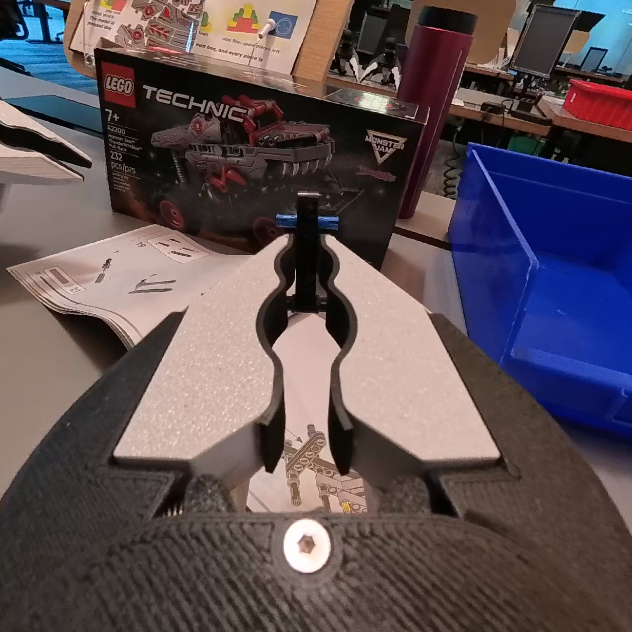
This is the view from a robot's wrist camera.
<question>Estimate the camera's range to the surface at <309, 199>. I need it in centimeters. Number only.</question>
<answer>14.2</answer>
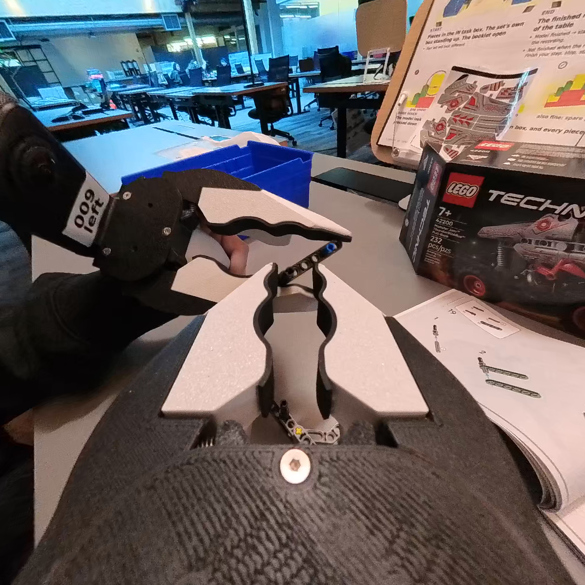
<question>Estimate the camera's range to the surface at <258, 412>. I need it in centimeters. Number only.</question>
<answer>7.7</answer>
